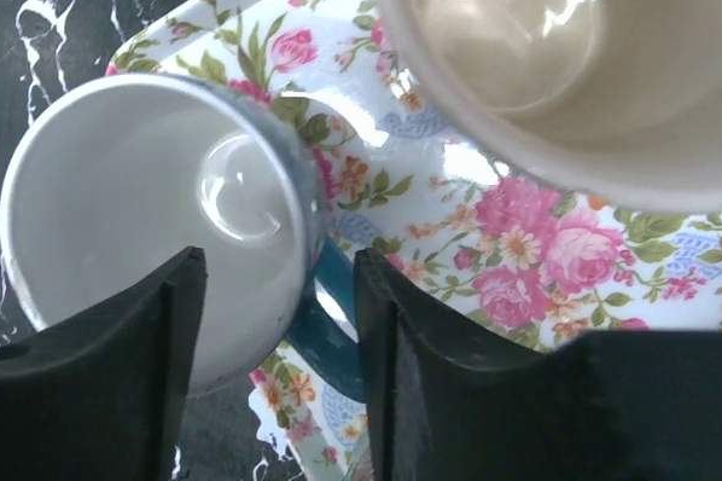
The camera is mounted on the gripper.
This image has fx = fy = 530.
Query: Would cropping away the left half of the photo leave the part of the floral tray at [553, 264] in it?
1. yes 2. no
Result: 1.
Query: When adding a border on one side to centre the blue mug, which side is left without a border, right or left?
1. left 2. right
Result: 2.
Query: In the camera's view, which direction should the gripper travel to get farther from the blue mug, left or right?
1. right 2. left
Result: 1.
